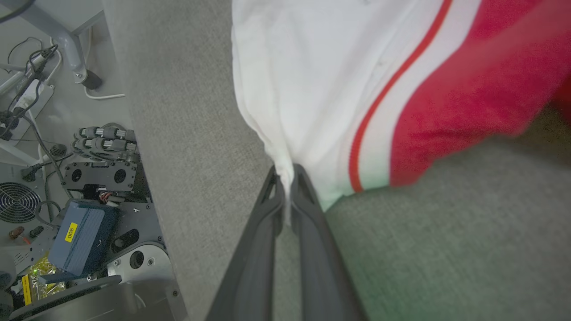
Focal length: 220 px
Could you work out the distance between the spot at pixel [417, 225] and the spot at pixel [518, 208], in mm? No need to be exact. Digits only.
36
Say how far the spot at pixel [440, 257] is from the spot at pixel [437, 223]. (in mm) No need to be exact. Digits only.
12
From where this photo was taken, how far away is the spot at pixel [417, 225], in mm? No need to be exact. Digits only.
84
